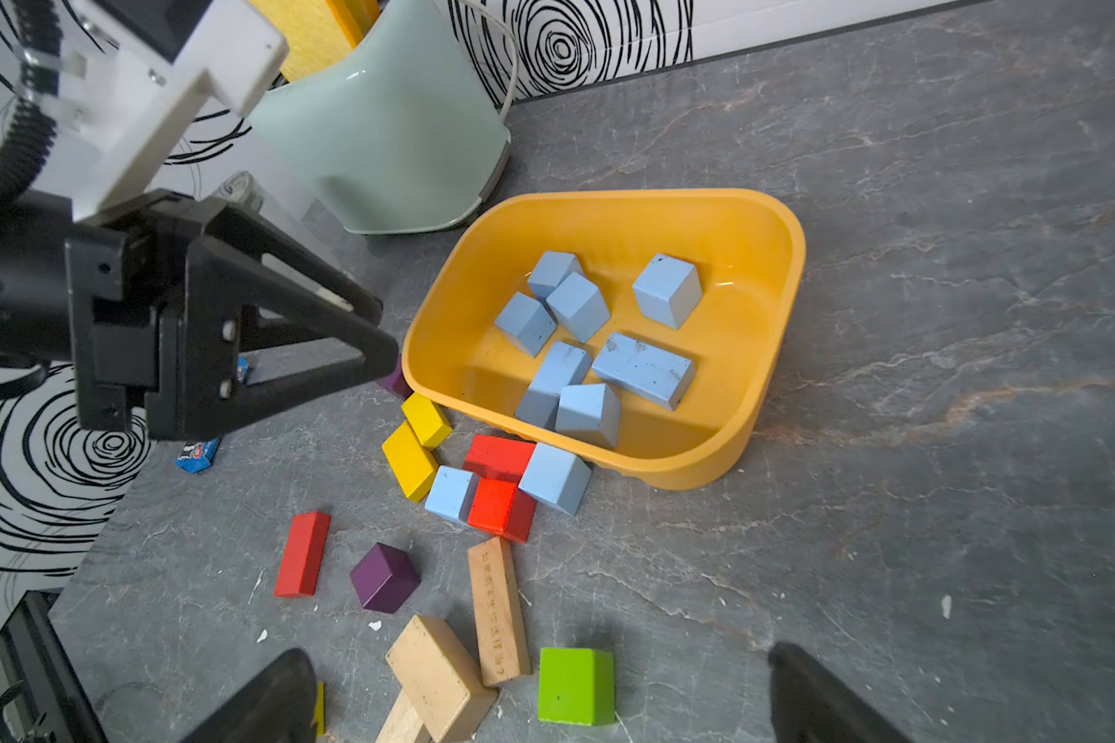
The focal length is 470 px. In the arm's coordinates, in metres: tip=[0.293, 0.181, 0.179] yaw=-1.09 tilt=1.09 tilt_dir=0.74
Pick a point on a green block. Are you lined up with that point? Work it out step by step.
Green block: pixel (575, 670)
Spot straight below the gripper: (698, 699)
Offset right in the picture: about -0.051 m
Offset up in the picture: about 0.011 m
Picture right, in the arm's axes = (cos(yaw), sin(yaw)) = (cos(-1.09), sin(-1.09)) = (0.462, -0.887)
Picture up, in the arm's axes = (-sin(yaw), cos(yaw)) = (0.887, 0.462)
Move = offset right * picture right + offset up * picture up = -0.051 * (0.462, -0.887) + 0.011 * (0.887, 0.462) = (-0.014, 0.050) m
New position = tip + move = (0.293, 0.181) + (-0.014, 0.050) = (0.279, 0.231) m
Length of the move = sqrt((-0.014)^2 + 0.050^2) = 0.052 m
Lined up (within 0.02 m)? 0.052 >= 0.02, so no
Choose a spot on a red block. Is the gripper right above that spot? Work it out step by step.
Red block: pixel (296, 585)
Spot straight below the gripper: (698, 699)
Offset right in the picture: about -0.284 m
Offset up in the picture: about 0.070 m
Picture right, in the arm's axes = (cos(yaw), sin(yaw)) = (cos(-1.09), sin(-1.09)) = (0.462, -0.887)
Picture up, in the arm's axes = (-sin(yaw), cos(yaw)) = (0.887, 0.462)
Move = offset right * picture right + offset up * picture up = -0.284 * (0.462, -0.887) + 0.070 * (0.887, 0.462) = (-0.069, 0.284) m
New position = tip + move = (0.293, 0.181) + (-0.069, 0.284) = (0.224, 0.465) m
Length of the move = sqrt((-0.069)^2 + 0.284^2) = 0.292 m
Lined up (within 0.02 m)? 0.292 >= 0.02, so no
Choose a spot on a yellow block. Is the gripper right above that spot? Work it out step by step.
Yellow block: pixel (412, 463)
Spot straight below the gripper: (698, 699)
Offset right in the picture: about -0.186 m
Offset up in the picture: about 0.145 m
Picture right, in the arm's axes = (cos(yaw), sin(yaw)) = (cos(-1.09), sin(-1.09)) = (0.462, -0.887)
Picture up, in the arm's axes = (-sin(yaw), cos(yaw)) = (0.887, 0.462)
Move = offset right * picture right + offset up * picture up = -0.186 * (0.462, -0.887) + 0.145 * (0.887, 0.462) = (0.043, 0.232) m
New position = tip + move = (0.293, 0.181) + (0.043, 0.232) = (0.336, 0.413) m
Length of the move = sqrt(0.043^2 + 0.232^2) = 0.236 m
Lined up (within 0.02 m)? 0.236 >= 0.02, so no
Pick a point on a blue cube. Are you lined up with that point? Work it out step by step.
Blue cube: pixel (668, 288)
Spot straight below the gripper: (698, 699)
Offset right in the picture: about 0.024 m (as if seen from straight overhead; perspective puts the point's pixel left of the landing spot)
Offset up in the picture: about 0.208 m
Picture right, in the arm's axes = (cos(yaw), sin(yaw)) = (cos(-1.09), sin(-1.09)) = (0.462, -0.887)
Picture up, in the arm's axes = (-sin(yaw), cos(yaw)) = (0.887, 0.462)
Move = offset right * picture right + offset up * picture up = 0.024 * (0.462, -0.887) + 0.208 * (0.887, 0.462) = (0.196, 0.075) m
New position = tip + move = (0.293, 0.181) + (0.196, 0.075) = (0.489, 0.256) m
Length of the move = sqrt(0.196^2 + 0.075^2) = 0.210 m
Lined up (within 0.02 m)? 0.210 >= 0.02, so no
